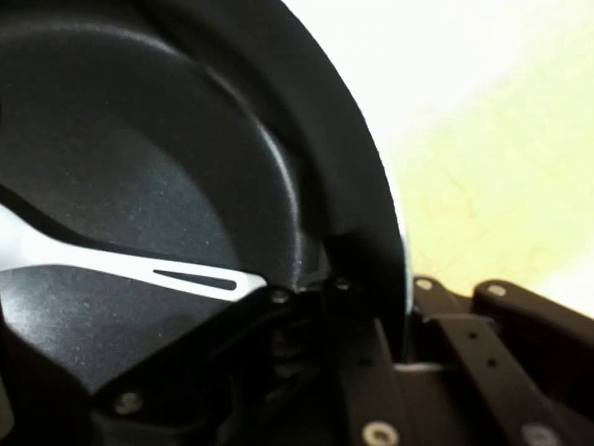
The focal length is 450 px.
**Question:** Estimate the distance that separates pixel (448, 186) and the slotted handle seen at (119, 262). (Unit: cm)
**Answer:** 15.2cm

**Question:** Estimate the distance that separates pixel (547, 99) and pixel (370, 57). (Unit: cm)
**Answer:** 9.0cm

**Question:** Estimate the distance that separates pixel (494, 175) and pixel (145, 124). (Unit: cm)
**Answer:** 16.2cm

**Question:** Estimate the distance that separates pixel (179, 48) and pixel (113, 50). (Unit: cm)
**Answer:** 2.8cm

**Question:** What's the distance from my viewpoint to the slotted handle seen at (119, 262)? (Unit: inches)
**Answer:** 7.1in

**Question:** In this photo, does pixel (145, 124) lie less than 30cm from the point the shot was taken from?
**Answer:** Yep

